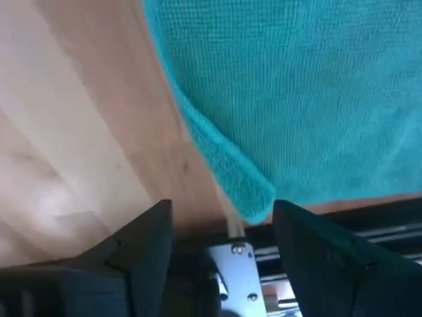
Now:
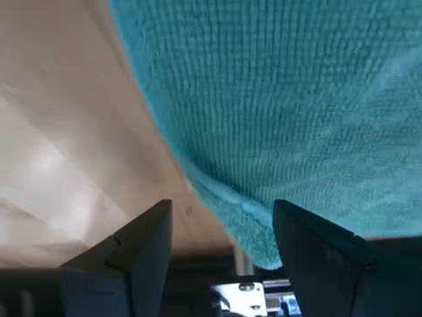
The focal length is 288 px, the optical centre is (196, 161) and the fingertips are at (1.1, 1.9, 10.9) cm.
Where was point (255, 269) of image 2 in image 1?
[245, 229]
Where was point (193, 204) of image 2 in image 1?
[190, 158]
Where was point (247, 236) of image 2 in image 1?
[232, 183]
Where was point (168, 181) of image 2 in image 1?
[168, 130]
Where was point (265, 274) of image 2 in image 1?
[255, 237]
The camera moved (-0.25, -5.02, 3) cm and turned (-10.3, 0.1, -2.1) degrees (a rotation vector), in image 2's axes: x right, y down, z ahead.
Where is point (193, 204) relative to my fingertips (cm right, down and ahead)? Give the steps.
In image 1: (190, 158)
Lens distortion: small
With the camera's turn undone = (190, 158) rotated by (10.3, -0.1, 2.1) degrees = (190, 105)
Shift in y = 105 − 204 = -99 px
Pixels from centre = 105 − 161 = -56 px
Depth = (focal length × move down − pixels from centre × move ahead) ÷ shift = (288 × (-5.02) − (-56) × 3) ÷ (-99) = (-1445.76 − (-168)) ÷ (-99) = -1277.76 ÷ (-99) = 12.9 cm
Right of the camera = (x − centre x) × depth ÷ focal length = (193 − 196) × 12.9 ÷ 288 = -0.1 cm
Down from the camera = (y − centre y) × depth ÷ focal length = (204 − 161) × 12.9 ÷ 288 = 1.9 cm
From the fingertips = (right, down, depth) − fingertips = (-0.1, 1.9, 12.9) − (1.1, 1.9, 10.9) = (-1.2, 0.0, 2.0) cm
Would closing now pinch that exact spot? no
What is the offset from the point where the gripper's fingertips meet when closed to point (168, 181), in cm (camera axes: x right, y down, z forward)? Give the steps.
In image 1: (168, 130)
Lens distortion: small
With the camera's turn undone = (168, 130) rotated by (10.3, -0.1, 2.1) degrees = (169, 75)
Shift in y = 75 − 181 = -106 px
Pixels from centre = 75 − 161 = -86 px
Depth = (focal length × move down − pixels from centre × move ahead) ÷ shift = (288 × (-5.02) − (-86) × 3) ÷ (-106) = (-1445.76 − (-258)) ÷ (-106) = -1187.76 ÷ (-106) = 11.2 cm
Right of the camera = (x − centre x) × depth ÷ focal length = (168 − 196) × 11.2 ÷ 288 = -1.1 cm
Down from the camera = (y − centre y) × depth ÷ focal length = (181 − 161) × 11.2 ÷ 288 = 0.8 cm
From the fingertips = (right, down, depth) − fingertips = (-1.1, 0.8, 11.2) − (1.1, 1.9, 10.9) = (-2.2, -1.1, 0.3) cm
Would closing now pinch that exact spot? maybe
